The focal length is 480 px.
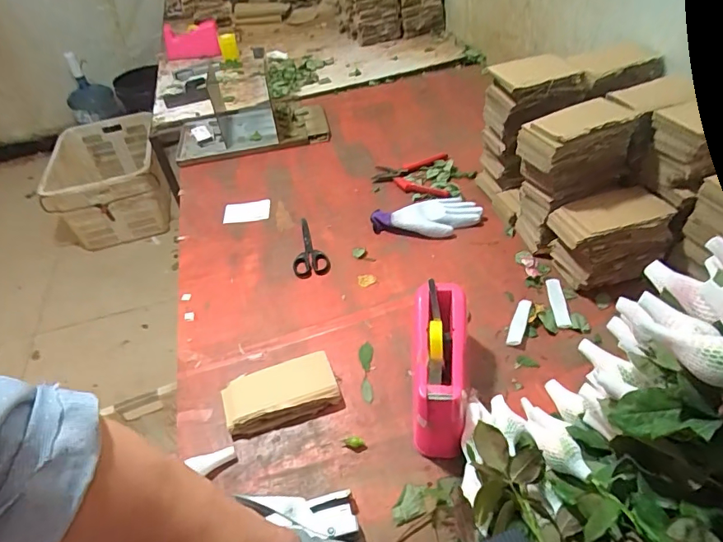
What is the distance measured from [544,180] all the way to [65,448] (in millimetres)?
700

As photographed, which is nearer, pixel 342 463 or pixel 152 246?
pixel 342 463

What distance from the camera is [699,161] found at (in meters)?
0.68

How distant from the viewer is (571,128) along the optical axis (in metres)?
0.69

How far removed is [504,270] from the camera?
81.6 centimetres

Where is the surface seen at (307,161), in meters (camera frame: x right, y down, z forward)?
(-0.130, -0.265, 1.152)

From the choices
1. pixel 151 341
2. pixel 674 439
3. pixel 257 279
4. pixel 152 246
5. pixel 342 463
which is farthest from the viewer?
pixel 152 246

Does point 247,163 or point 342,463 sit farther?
point 247,163

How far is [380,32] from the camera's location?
5.425ft

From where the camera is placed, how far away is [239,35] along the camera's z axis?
5.736 feet

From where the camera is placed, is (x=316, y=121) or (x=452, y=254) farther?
(x=316, y=121)

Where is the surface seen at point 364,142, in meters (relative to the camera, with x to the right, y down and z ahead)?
(0.007, -0.319, 1.182)

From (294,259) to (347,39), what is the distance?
122.3cm

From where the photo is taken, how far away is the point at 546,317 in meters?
0.72

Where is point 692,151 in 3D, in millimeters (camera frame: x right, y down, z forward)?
(470, -170, 679)

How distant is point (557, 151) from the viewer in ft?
2.26

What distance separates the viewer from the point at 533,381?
25.75 inches

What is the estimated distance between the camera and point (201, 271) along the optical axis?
88.2 centimetres

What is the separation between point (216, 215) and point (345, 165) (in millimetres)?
314

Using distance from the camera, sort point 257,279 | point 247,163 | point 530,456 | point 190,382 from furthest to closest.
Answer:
point 247,163, point 257,279, point 190,382, point 530,456

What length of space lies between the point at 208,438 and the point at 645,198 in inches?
29.03

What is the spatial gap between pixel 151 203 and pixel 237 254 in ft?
4.61

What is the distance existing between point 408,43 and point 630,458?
63.44 inches
